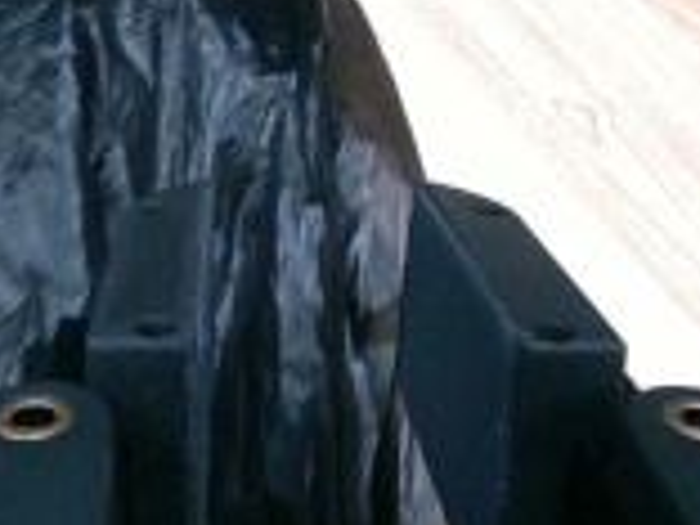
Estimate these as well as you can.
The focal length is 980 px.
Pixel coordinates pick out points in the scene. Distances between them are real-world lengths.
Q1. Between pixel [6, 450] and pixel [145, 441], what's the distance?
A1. Estimated: 1.3 cm.

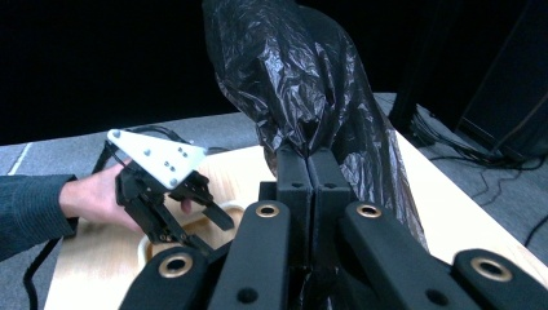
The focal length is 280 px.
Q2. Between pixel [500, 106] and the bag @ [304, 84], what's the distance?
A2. Estimated: 156.2 cm.

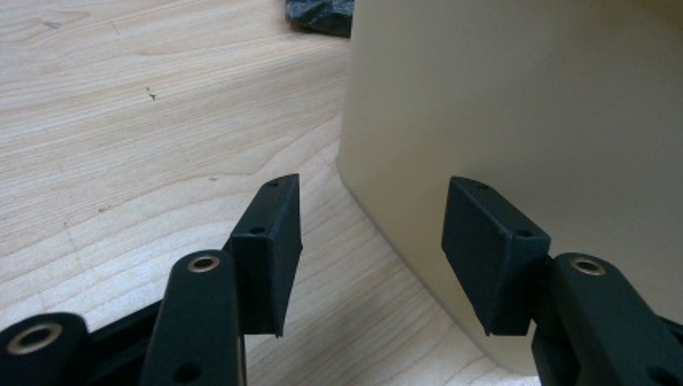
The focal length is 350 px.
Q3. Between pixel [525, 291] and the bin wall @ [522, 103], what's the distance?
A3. Estimated: 4.2 cm.

